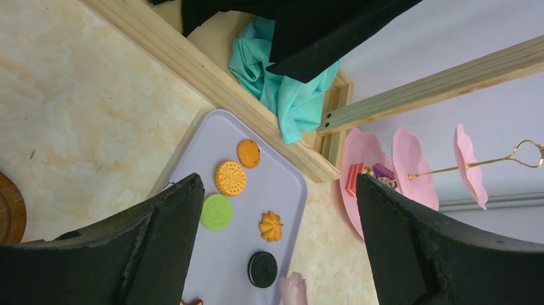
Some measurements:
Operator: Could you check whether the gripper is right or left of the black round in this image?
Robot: right
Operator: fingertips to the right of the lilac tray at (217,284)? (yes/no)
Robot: yes
